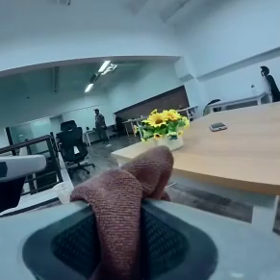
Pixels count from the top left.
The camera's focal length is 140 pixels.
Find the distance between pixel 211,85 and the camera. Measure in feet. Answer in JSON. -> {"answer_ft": 11.0}
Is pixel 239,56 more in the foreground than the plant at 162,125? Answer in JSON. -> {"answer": false}
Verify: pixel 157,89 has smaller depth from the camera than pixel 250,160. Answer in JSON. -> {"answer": false}
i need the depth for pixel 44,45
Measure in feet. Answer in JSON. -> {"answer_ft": 5.7}
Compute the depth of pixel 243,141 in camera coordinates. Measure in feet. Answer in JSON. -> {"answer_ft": 1.6}
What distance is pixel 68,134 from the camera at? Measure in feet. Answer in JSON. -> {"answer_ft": 8.9}
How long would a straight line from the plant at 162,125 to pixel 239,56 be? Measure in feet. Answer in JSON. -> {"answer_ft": 10.8}
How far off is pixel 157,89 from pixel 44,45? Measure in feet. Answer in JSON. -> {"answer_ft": 12.5}
